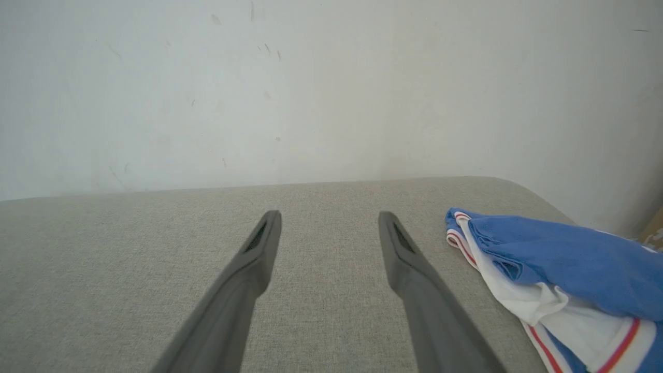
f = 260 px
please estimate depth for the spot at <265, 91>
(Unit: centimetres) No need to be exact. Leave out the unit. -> 48
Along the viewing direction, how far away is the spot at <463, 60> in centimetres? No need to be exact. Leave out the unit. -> 45
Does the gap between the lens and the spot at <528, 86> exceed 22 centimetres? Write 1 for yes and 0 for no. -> 1
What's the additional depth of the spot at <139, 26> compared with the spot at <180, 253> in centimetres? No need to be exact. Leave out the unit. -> 15
